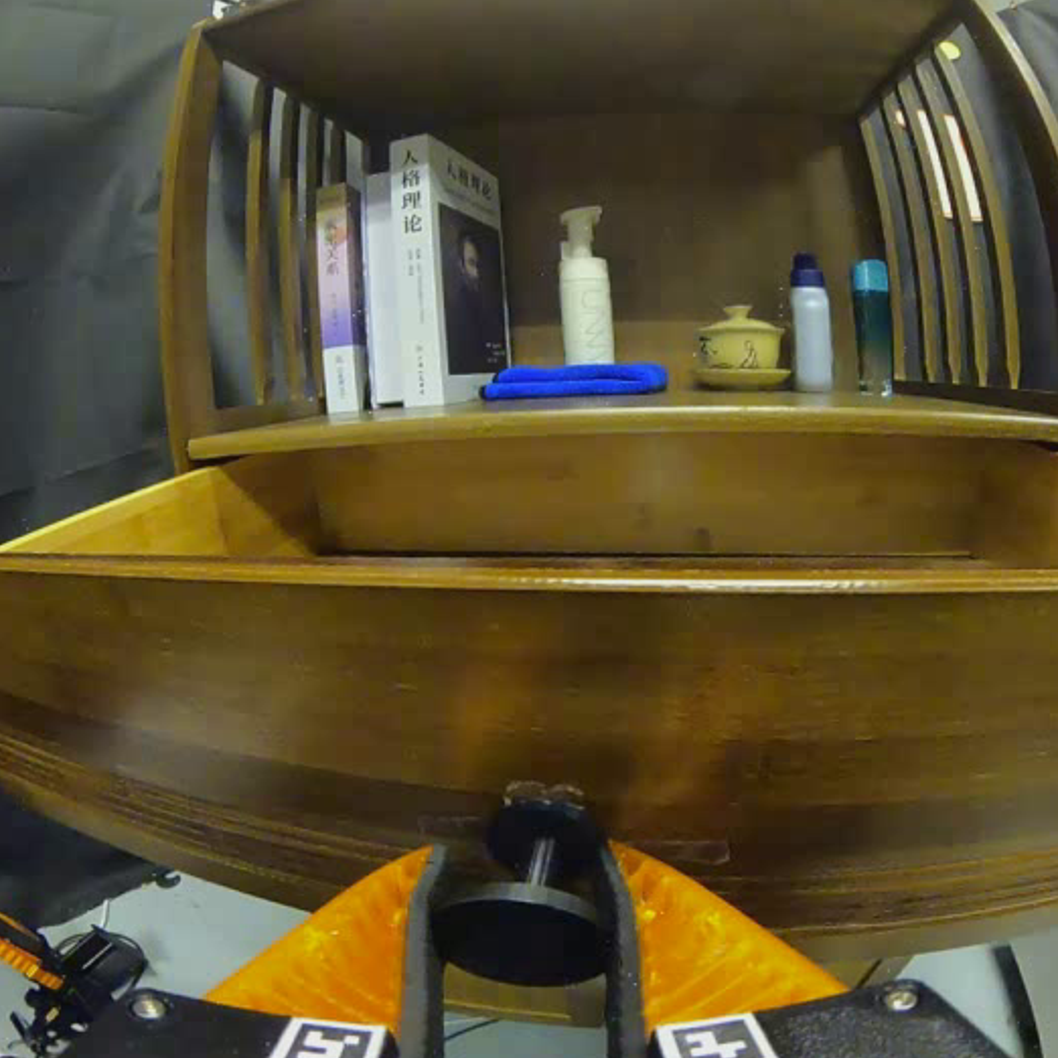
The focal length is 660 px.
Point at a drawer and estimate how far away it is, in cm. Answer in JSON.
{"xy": [927, 679], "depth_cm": 10.5}
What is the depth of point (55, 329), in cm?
73.3
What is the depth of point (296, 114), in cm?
41.5
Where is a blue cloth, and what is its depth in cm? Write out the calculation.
Location: (530, 382)
Edge pixels: (491, 382), (665, 378)
Size in the image = sqrt((665 - 491)^2 + (382 - 378)^2) = 174 px
Real size: about 14.1 cm
Depth = focal length * real size / size in the image = 660 * 14.1 / 174 = 53.5 cm
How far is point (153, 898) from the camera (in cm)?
88.0
